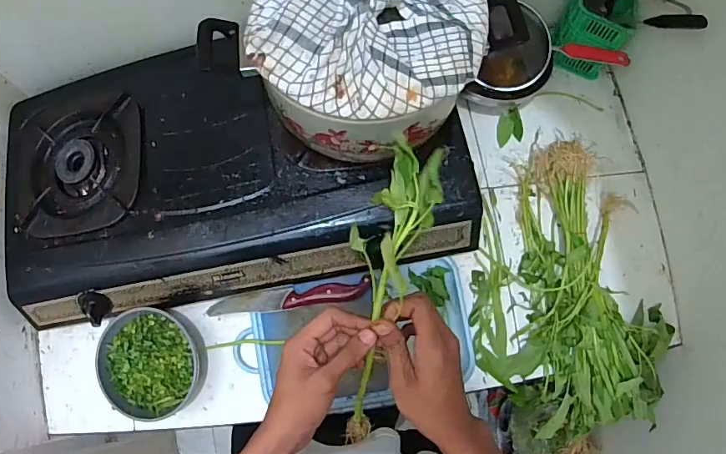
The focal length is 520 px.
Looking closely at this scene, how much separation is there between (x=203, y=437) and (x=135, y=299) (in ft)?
3.26

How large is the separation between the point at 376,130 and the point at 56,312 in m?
0.54

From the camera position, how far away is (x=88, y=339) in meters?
0.73

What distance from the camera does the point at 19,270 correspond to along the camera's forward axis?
25.41 inches

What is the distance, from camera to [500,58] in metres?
0.82

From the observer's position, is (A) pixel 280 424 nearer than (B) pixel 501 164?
Yes

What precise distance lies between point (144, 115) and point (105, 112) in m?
0.06

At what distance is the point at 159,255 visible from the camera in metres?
0.65

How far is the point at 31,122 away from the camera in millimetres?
708

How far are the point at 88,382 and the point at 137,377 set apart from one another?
0.406ft

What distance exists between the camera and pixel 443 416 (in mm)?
438

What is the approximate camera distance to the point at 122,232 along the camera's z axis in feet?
2.16

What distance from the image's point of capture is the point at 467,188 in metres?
0.68

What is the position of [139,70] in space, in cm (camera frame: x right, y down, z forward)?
(-35.0, -25.7, 73.8)

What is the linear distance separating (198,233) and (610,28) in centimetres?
69.7

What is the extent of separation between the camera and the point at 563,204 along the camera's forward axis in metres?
0.76

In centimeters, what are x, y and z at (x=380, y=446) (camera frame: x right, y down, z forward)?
(2.1, 23.7, 52.4)

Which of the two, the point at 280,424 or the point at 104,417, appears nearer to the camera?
the point at 280,424

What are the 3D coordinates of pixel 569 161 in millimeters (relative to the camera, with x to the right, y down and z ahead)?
(326, -108, 765)

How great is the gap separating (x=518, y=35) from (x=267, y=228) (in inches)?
15.39
